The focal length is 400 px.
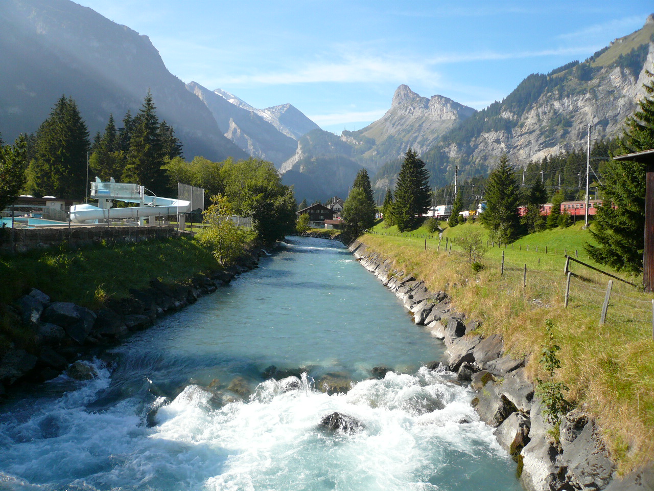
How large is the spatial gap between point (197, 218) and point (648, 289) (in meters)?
63.8

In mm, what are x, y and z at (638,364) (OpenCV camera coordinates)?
(7048, 2696, 8969)

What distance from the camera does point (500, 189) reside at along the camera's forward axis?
56.3 m

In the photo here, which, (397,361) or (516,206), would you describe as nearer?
(397,361)

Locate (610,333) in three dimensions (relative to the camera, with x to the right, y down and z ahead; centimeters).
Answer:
(789, 245, 1104)

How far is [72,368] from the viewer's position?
13.9 meters

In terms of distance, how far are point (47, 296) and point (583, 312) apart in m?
20.1

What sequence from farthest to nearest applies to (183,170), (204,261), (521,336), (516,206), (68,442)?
(183,170)
(516,206)
(204,261)
(521,336)
(68,442)

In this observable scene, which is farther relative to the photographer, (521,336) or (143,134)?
(143,134)

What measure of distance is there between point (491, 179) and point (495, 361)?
168 ft

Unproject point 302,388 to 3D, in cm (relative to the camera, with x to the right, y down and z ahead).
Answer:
(-83, 490, 1361)

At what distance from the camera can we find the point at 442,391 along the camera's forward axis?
13.4 m

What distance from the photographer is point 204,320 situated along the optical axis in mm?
21531

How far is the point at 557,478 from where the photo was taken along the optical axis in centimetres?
842

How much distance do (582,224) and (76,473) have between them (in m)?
53.8

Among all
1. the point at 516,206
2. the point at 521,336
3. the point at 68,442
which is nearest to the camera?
the point at 68,442

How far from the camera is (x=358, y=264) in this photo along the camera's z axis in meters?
51.9

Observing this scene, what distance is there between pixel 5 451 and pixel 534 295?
59.5 feet

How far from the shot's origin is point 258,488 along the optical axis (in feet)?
29.4

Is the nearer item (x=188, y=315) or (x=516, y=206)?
(x=188, y=315)

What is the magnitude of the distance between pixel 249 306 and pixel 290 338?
748 centimetres

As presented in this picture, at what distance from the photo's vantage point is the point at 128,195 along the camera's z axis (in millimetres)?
34531

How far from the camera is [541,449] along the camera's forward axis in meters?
9.25
